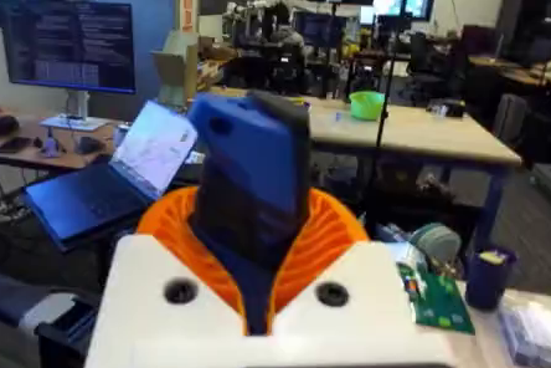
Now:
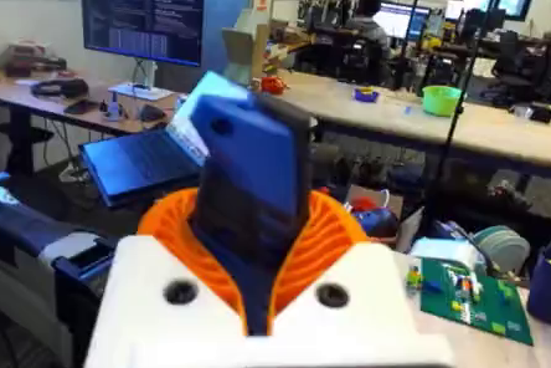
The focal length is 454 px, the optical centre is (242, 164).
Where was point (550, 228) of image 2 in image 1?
[474, 215]
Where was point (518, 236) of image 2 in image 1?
[449, 231]
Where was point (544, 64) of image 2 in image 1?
[450, 61]
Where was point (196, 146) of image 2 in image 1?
[144, 176]
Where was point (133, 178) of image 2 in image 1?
[83, 217]
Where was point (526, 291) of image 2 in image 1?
[464, 284]
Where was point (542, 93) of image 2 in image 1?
[452, 88]
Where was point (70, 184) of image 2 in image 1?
[5, 224]
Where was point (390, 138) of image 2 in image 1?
[324, 145]
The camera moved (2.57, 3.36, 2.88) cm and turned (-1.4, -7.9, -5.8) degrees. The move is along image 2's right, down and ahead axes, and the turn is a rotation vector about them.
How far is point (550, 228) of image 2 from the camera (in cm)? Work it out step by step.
Match in image 1: (474, 215)
Lens distortion: small
Without the rotation = (474, 215) rotated by (1.4, 7.9, 5.8) degrees = (552, 236)
Parallax in y = 236 - 228 = 8 px, too small to triangulate
Estimated depth ≈ 173.5 cm
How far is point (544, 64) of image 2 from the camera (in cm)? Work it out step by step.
Match in image 1: (450, 61)
Lens distortion: small
Without the rotation = (450, 61) rotated by (1.4, 7.9, 5.8) degrees = (544, 67)
Parallax in y = 67 - 64 = 3 px, too small to triangulate
Estimated depth ≈ 467.2 cm
